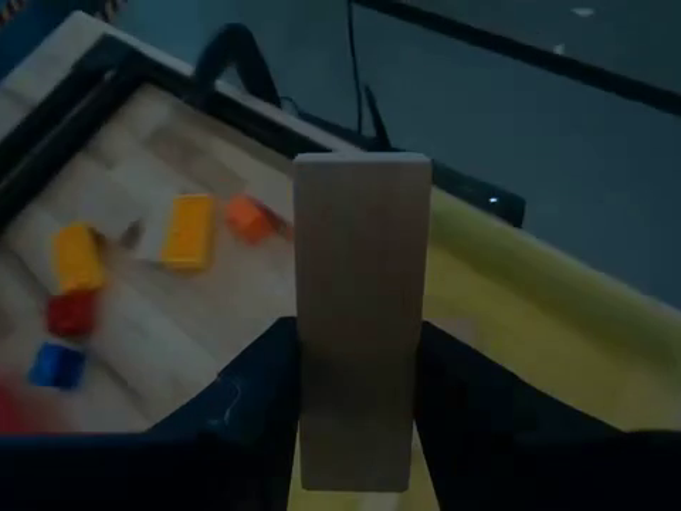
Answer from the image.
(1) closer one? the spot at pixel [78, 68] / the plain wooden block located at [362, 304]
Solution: The plain wooden block located at [362, 304].
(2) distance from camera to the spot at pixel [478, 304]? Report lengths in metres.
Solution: 0.350 metres.
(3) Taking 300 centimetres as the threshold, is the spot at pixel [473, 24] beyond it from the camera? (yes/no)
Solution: No.
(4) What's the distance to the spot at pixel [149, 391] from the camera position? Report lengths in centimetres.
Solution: 36.0 centimetres.
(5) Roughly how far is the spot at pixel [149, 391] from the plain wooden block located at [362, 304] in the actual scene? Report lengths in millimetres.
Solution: 326 millimetres.
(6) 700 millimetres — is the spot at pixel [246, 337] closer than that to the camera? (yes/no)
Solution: Yes.
